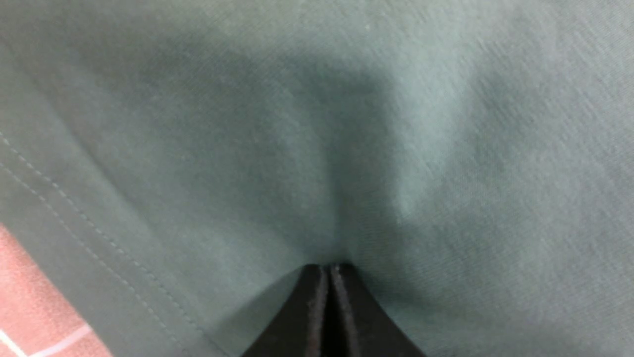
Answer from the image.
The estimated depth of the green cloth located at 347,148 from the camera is 100 millimeters.
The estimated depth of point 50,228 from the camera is 113 millimeters.
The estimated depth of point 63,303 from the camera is 121 millimeters.
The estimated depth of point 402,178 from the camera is 98 millimeters.
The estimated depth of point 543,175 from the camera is 95 millimeters.
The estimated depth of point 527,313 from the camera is 103 millimeters.
